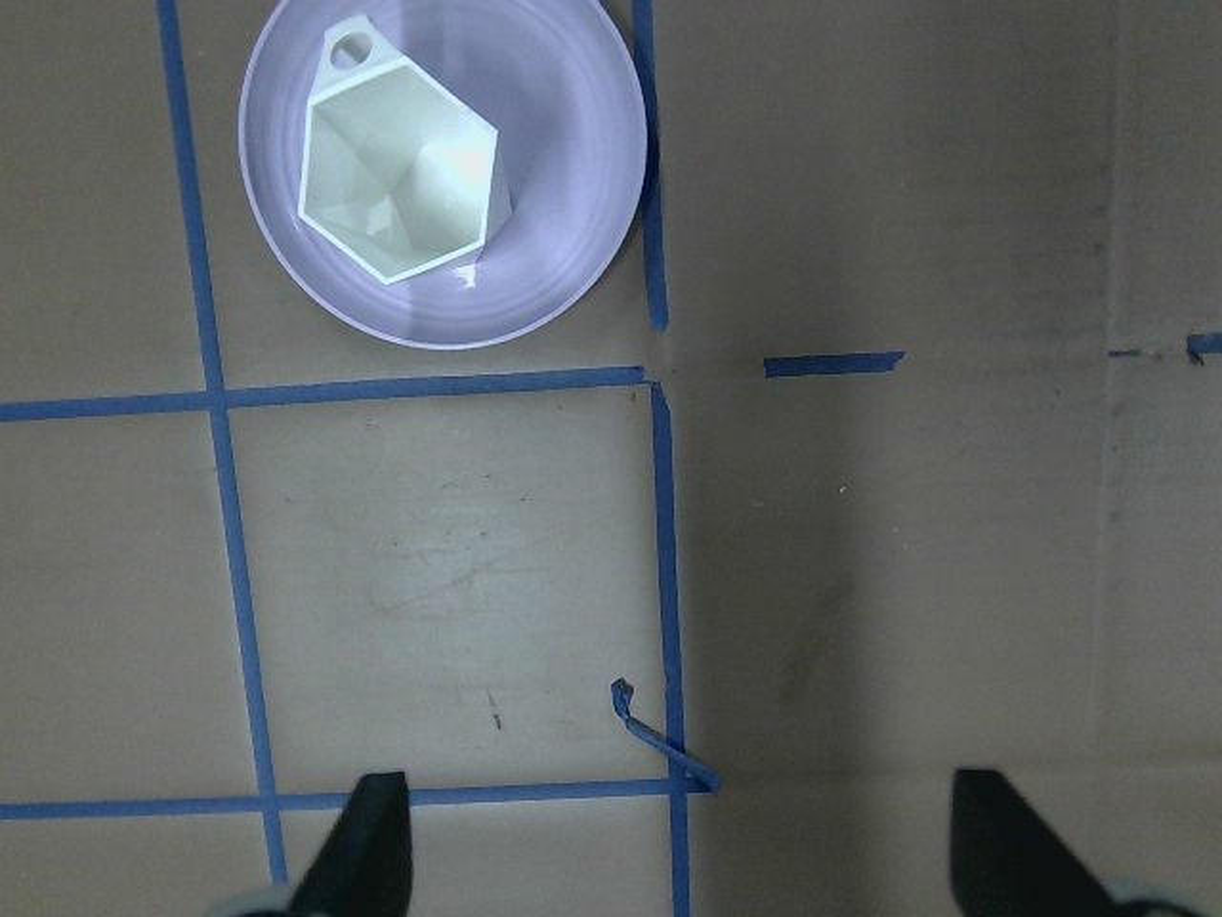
A gripper closing on the cup located at x=398, y=180 needs an opening of about 0.079 meters.
The z-distance from the camera to the cup located at x=398, y=180 is 0.450 meters.
